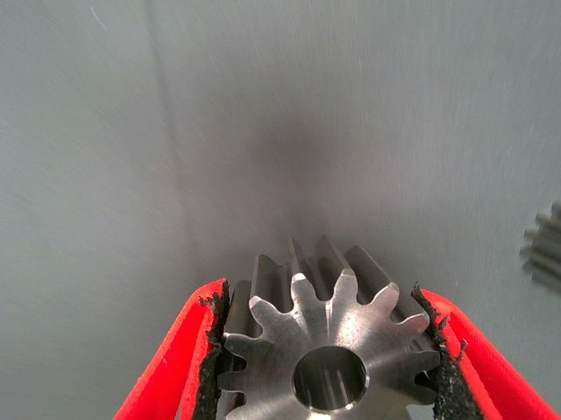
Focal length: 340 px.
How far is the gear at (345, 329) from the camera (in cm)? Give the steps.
Real span ≈ 4.3 cm
Edge pixels: (225, 329), (424, 329)
Span in pixels = 424 − 225 = 199 px
Depth = focal length × real span / span in pixels = 340 × 4.3 / 199 = 7.3 cm
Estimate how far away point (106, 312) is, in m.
0.157
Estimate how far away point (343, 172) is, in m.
0.146
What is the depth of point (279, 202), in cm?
14.7
